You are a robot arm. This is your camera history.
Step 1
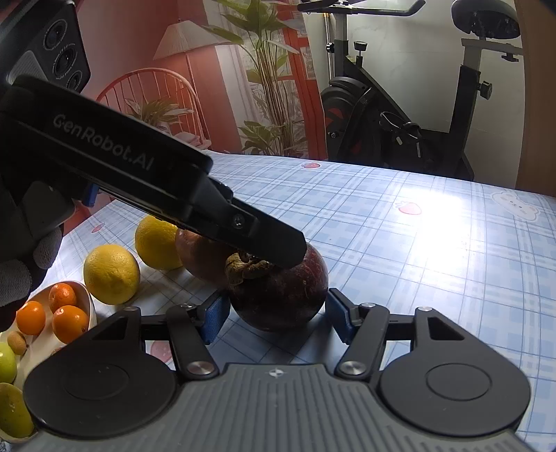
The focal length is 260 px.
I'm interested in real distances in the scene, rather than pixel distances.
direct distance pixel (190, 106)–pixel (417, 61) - 980mm
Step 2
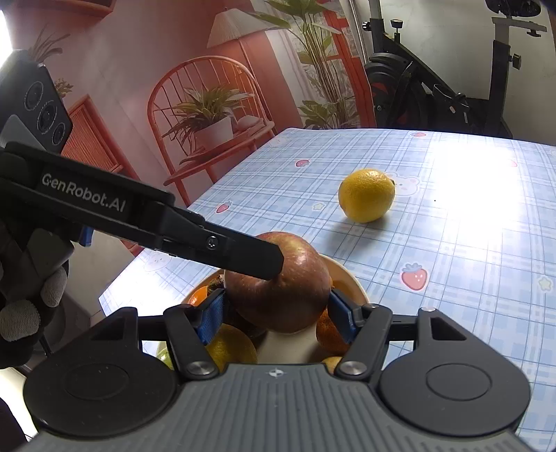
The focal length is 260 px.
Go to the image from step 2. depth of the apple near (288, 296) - 129mm
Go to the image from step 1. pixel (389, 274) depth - 177mm
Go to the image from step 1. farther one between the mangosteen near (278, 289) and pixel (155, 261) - pixel (155, 261)
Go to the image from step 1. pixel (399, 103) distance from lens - 1046mm
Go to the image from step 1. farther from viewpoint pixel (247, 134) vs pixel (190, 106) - pixel (247, 134)
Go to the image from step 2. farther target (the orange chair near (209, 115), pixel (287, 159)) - the orange chair near (209, 115)
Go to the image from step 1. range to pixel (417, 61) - 843mm
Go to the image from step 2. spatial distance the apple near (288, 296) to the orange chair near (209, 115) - 854mm
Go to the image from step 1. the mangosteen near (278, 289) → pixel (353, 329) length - 42mm
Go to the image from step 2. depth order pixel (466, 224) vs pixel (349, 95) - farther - pixel (349, 95)
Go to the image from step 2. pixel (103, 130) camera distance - 687mm
